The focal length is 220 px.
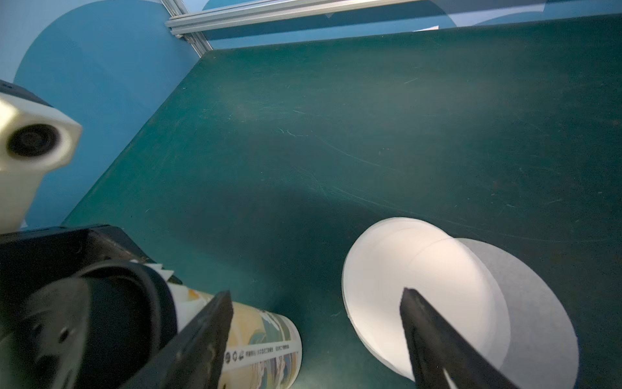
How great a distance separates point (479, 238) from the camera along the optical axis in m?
0.225

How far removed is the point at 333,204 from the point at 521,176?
211mm

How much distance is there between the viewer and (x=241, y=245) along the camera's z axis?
0.298m

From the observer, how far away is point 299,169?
1.095 ft

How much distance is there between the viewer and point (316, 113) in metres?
0.387

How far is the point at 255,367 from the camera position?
0.135 meters

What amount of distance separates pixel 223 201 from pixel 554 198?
15.96 inches

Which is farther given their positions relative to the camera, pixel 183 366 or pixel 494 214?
pixel 494 214

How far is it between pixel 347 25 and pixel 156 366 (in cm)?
56.1

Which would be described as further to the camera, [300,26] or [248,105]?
[300,26]

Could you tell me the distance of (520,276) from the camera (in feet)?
0.662

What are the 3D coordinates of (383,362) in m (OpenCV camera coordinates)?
(0.065, 0.139, 0.199)

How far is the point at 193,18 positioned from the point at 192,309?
69.4 cm

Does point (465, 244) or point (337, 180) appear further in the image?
point (337, 180)

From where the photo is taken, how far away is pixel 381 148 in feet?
1.020

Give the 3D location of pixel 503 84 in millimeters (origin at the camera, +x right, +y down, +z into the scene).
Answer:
(275, -147, 307)

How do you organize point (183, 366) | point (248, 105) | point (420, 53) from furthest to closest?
point (248, 105)
point (420, 53)
point (183, 366)

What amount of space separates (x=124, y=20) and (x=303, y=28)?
412 millimetres

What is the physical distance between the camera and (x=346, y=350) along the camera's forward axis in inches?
8.33

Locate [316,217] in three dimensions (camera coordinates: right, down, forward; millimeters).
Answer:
(7, 28, 287)

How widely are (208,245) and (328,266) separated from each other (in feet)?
0.580

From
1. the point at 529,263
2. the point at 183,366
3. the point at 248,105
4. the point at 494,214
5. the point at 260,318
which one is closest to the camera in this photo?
the point at 183,366

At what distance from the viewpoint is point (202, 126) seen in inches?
18.46
